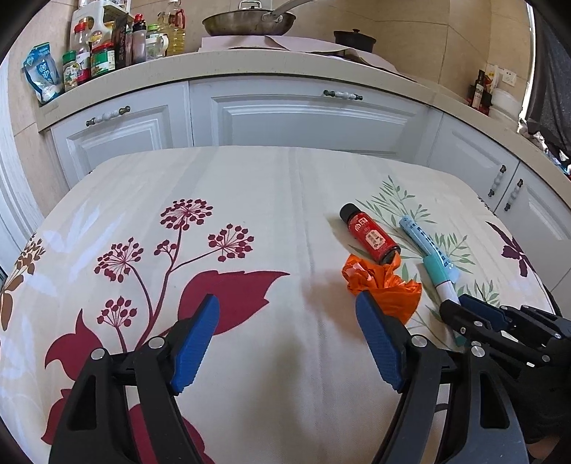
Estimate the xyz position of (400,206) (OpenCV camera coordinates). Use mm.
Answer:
(146, -34, 257)

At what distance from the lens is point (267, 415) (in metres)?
0.09

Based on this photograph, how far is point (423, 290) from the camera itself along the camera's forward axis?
0.535 ft

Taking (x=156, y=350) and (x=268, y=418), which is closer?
(x=156, y=350)

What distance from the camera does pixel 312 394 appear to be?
10.4 cm

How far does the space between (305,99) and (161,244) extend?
505 mm

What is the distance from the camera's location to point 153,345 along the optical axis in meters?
0.07

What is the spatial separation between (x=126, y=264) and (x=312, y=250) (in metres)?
0.16

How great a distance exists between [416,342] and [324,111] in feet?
1.98

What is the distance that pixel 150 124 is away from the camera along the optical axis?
1.318ft

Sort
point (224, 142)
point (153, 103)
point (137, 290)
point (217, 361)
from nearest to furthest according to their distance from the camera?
point (217, 361), point (137, 290), point (153, 103), point (224, 142)

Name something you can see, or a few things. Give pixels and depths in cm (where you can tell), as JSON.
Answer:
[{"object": "pan", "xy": [249, 22]}, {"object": "counter carrying jars", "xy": [130, 80], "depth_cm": 30.7}]

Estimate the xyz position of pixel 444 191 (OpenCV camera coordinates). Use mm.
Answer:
(272, -72, 311)

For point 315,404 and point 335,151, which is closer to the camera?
point 315,404

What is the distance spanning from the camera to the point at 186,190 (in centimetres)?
24.7

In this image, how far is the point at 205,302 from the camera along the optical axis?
0.342ft

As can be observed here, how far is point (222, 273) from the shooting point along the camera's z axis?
0.542 feet

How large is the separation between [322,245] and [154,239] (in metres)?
0.16
